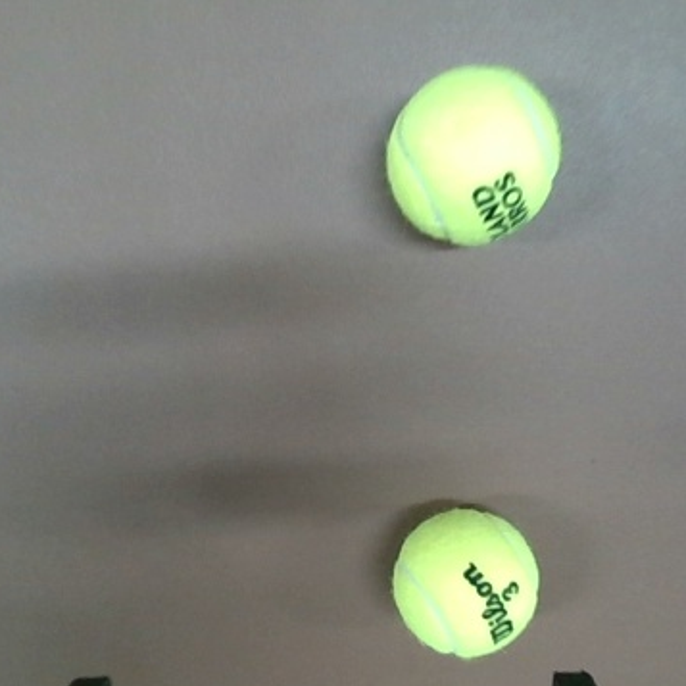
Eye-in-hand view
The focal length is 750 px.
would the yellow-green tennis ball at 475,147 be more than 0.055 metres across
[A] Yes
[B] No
[A]
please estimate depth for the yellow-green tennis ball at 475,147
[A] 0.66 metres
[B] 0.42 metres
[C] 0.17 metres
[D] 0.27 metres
[D]
